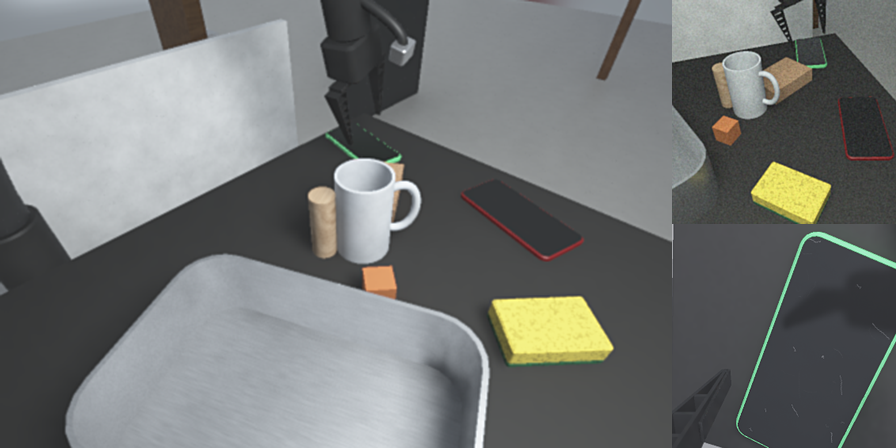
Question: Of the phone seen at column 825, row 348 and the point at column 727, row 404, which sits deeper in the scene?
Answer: point at column 727, row 404

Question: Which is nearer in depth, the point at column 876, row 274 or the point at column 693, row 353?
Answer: point at column 876, row 274

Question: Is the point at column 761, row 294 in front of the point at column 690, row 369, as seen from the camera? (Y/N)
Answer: Y.

